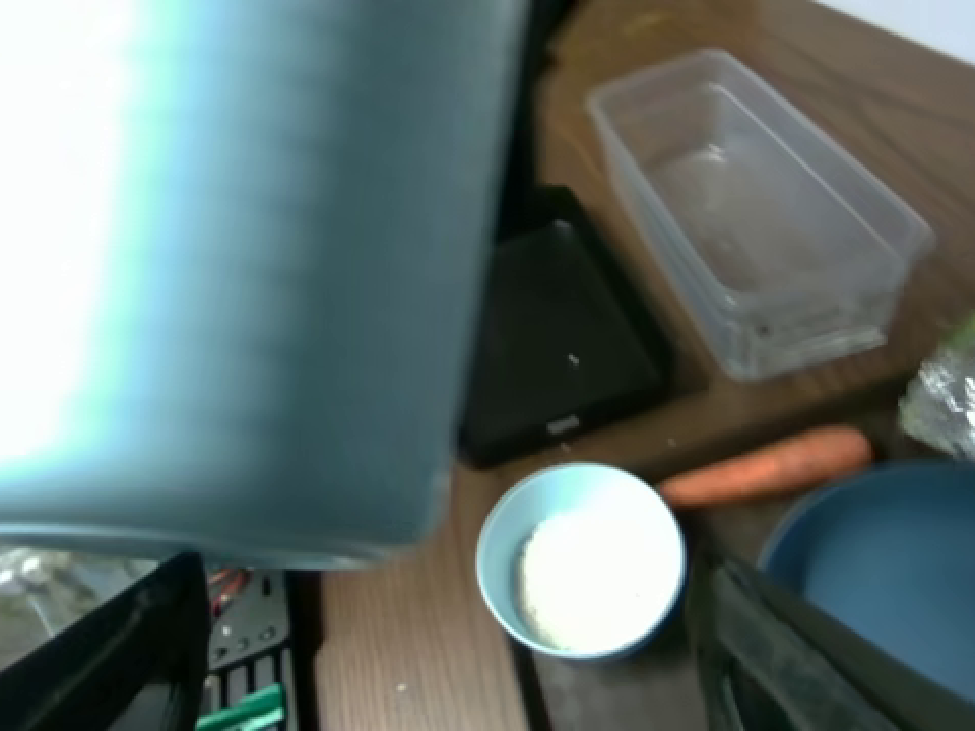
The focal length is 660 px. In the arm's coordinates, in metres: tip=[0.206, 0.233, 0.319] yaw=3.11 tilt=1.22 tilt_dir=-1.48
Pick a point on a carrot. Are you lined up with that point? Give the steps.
Carrot: at (764, 468)
Going straight down, the gripper lands at: (441, 603)
Gap right in the picture ≈ 0.106 m
Gap up in the picture ≈ 0.198 m
Picture right, in the arm's axes = (cos(yaw), sin(yaw)) = (cos(3.11), sin(3.11)) = (-1.000, 0.032)
Picture up, in the arm's axes = (-sin(yaw), cos(yaw)) = (-0.032, -1.000)
Move = gap right · picture right + gap up · picture up = 0.106 · (-1.000, 0.032) + 0.198 · (-0.032, -1.000) = (-0.112, -0.195) m
Target = tip + move = (0.206, 0.233) + (-0.112, -0.195) = (0.094, 0.038) m
Distance to move = √((-0.112)² + (-0.195)²) = 0.225 m
Lined up (within 0.02 m)? 0.225 ≥ 0.02, so no
